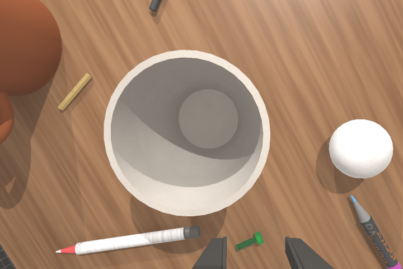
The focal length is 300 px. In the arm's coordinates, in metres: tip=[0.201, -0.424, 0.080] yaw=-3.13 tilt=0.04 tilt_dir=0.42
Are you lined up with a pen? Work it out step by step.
Pen: at (133, 240)
Spot straight below the gripper: (246, 166)
Gap right in the picture ≈ -0.086 m
Gap up in the picture ≈ -0.057 m
Picture right, in the arm's axes = (cos(yaw), sin(yaw)) = (cos(-3.13), sin(-3.13)) = (-1.000, -0.012)
Picture up, in the arm's axes = (-sin(yaw), cos(yaw)) = (0.012, -1.000)
Move = gap right * picture right + gap up * picture up = -0.086 * (-1.000, -0.012) + (-0.057) * (0.012, -1.000) = (0.085, 0.058) m
Goal = tip + move = (0.201, -0.424) + (0.085, 0.058) = (0.286, -0.366) m
Distance to move = sqrt(0.085^2 + 0.058^2) = 0.103 m
Lined up (within 0.02 m)? 0.103 >= 0.02, so no
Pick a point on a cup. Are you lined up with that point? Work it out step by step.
Cup: at (187, 133)
Spot straight below the gripper: (246, 166)
Gap right in the picture ≈ -0.044 m
Gap up in the picture ≈ 0.026 m
Picture right, in the arm's axes = (cos(yaw), sin(yaw)) = (cos(-3.13), sin(-3.13)) = (-1.000, -0.012)
Picture up, in the arm's axes = (-sin(yaw), cos(yaw)) = (0.012, -1.000)
Move = gap right * picture right + gap up * picture up = -0.044 * (-1.000, -0.012) + 0.026 * (0.012, -1.000) = (0.044, -0.025) m
Goal = tip + move = (0.201, -0.424) + (0.044, -0.025) = (0.245, -0.449) m
Distance to move = sqrt(0.044^2 + (-0.025)^2) = 0.051 m
Lined up (within 0.02 m)? 0.051 >= 0.02, so no
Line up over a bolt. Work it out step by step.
Bolt: at (251, 241)
Spot straight below the gripper: (246, 166)
Gap right in the picture ≈ 0.003 m
Gap up in the picture ≈ -0.057 m
Picture right, in the arm's axes = (cos(yaw), sin(yaw)) = (cos(-3.13), sin(-3.13)) = (-1.000, -0.012)
Picture up, in the arm's axes = (-sin(yaw), cos(yaw)) = (0.012, -1.000)
Move = gap right * picture right + gap up * picture up = 0.003 * (-1.000, -0.012) + (-0.057) * (0.012, -1.000) = (-0.004, 0.057) m
Goal = tip + move = (0.201, -0.424) + (-0.004, 0.057) = (0.197, -0.367) m
Distance to move = sqrt((-0.004)^2 + 0.057^2) = 0.057 m
Lined up before moving (within 0.02 m)? 0.057 >= 0.02, so no
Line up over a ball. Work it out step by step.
Ball: at (361, 148)
Spot straight below the gripper: (246, 166)
Gap right in the picture ≈ 0.069 m
Gap up in the picture ≈ 0.020 m
Picture right, in the arm's axes = (cos(yaw), sin(yaw)) = (cos(-3.13), sin(-3.13)) = (-1.000, -0.012)
Picture up, in the arm's axes = (-sin(yaw), cos(yaw)) = (0.012, -1.000)
Move = gap right * picture right + gap up * picture up = 0.069 * (-1.000, -0.012) + 0.020 * (0.012, -1.000) = (-0.069, -0.021) m
Goal = tip + move = (0.201, -0.424) + (-0.069, -0.021) = (0.132, -0.445) m
Distance to move = sqrt((-0.069)^2 + (-0.021)^2) = 0.072 m
Lined up before moving (within 0.02 m)? 0.072 >= 0.02, so no
